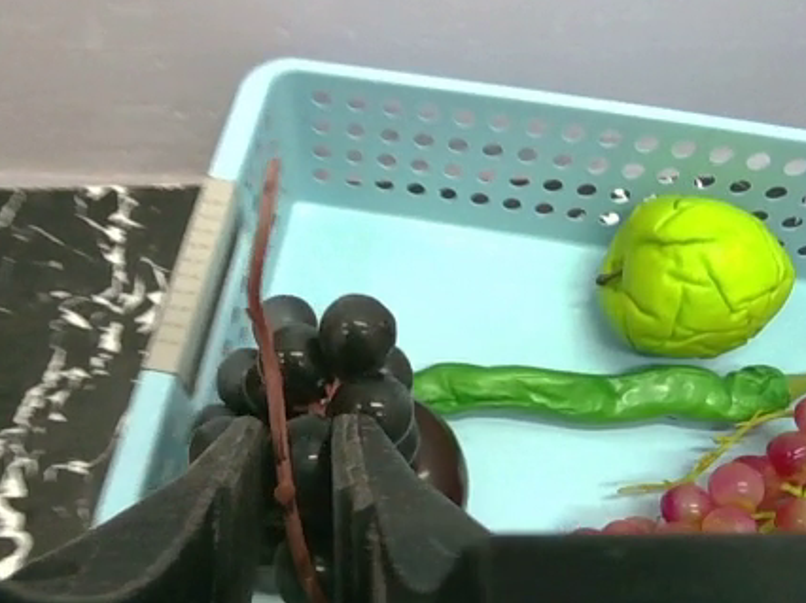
Assuming the camera doesn't move, which way should the bumpy lime-green ball be pushed sideways so it sits in the horizontal centre of the image?
Options: left | right
left
Seen in this image, does the gripper lie right or left of the light-blue basket located at (466,205)?
Options: left | right
left
Determine whether a 10 in forward translation of the gripper moves the fingertips beyond the point level with the bumpy lime-green ball.
Options: Yes | No
Yes
